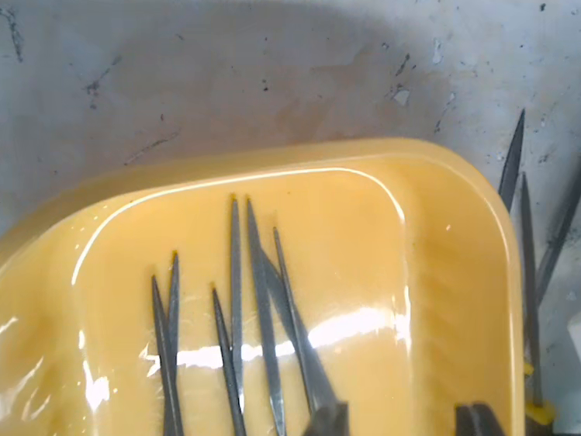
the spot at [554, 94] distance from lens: 23.4 centimetres
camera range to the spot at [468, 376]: 21.8 centimetres
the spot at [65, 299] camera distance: 21.5 centimetres
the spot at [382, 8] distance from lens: 21.2 centimetres
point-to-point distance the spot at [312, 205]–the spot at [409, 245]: 4.9 centimetres
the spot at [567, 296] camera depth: 26.3 centimetres
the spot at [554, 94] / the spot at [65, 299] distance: 22.3 centimetres
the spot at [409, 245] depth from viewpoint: 23.6 centimetres
